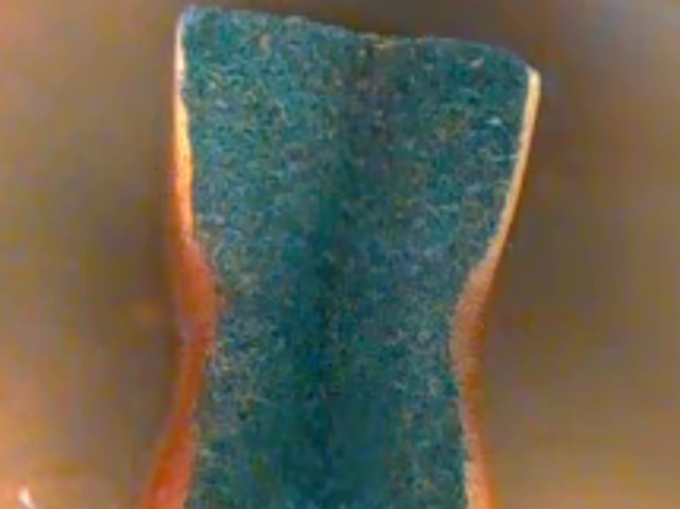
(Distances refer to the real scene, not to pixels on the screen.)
Between pixel [672, 282] and pixel [251, 181], the distance is 3.0 inches.
By my estimate, pixel [321, 134] is 5.7 inches from the camera.
The camera is separated from pixel [279, 463] by 5.3 inches.
A string stretched from pixel [279, 463] to pixel [381, 67] would measure 2.2 inches.
From the lens, pixel [295, 86] is about 5.7 inches away.
From where the picture was taken, pixel [260, 403] is about 5.3 inches away.
From the viewpoint of this photo, pixel [381, 67] is 5.8 inches away.
